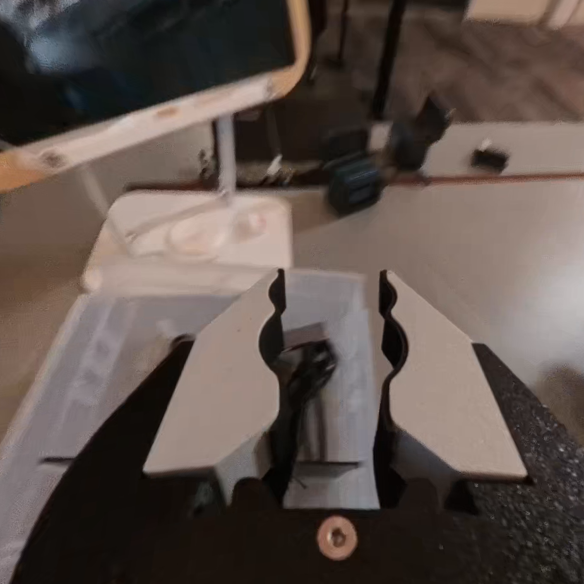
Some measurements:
| the hub at 306,332 depth | 30 centimeters. |
| distance from camera to the point at 169,167 | 52 centimeters. |
| deeper object, the point at 155,403 vs the point at 359,157 | The point at 359,157. |
| estimated 3D distance, the point at 318,404 to the hub at 306,332 | 7 centimeters. |
